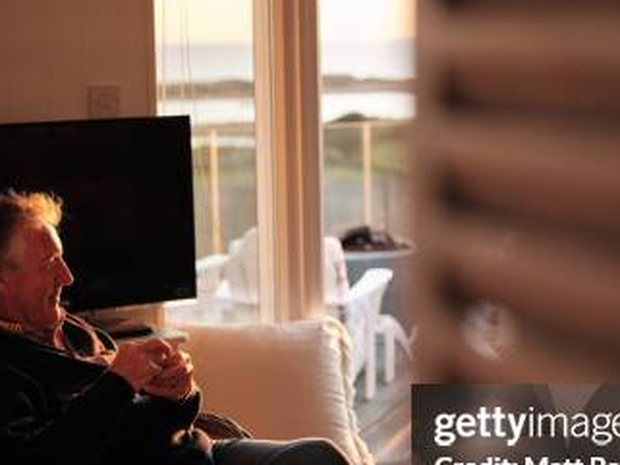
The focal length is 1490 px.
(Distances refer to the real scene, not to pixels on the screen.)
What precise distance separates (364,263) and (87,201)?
1383 mm

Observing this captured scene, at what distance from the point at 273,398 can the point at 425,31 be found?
12.4 feet

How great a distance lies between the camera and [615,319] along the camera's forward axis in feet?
1.45

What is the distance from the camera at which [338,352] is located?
4.41m

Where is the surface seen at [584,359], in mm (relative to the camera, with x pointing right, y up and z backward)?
(86, -40, -467)

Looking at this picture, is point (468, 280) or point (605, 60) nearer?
point (605, 60)

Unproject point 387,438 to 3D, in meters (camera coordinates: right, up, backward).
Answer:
(0.28, -0.74, -5.28)

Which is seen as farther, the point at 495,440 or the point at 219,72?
the point at 219,72

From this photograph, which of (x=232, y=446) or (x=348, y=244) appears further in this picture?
(x=348, y=244)

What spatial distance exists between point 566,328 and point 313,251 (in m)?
4.30

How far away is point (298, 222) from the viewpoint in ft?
15.6

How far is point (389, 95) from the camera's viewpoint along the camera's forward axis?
5.13 metres

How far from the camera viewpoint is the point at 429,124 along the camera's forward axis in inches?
20.4

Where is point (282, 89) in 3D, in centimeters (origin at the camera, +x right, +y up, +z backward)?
(-9, 45, -473)

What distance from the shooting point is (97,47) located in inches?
168

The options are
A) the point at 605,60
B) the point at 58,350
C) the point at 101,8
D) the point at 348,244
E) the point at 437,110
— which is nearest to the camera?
the point at 605,60

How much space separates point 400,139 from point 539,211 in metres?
4.83

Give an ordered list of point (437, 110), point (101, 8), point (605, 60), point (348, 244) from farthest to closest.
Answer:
point (348, 244), point (101, 8), point (437, 110), point (605, 60)

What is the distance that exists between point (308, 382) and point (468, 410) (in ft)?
12.2

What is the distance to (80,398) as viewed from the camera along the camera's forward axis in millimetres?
2816

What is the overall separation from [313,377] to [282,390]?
0.34 ft

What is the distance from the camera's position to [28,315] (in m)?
3.07

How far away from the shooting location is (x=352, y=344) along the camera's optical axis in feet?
16.9
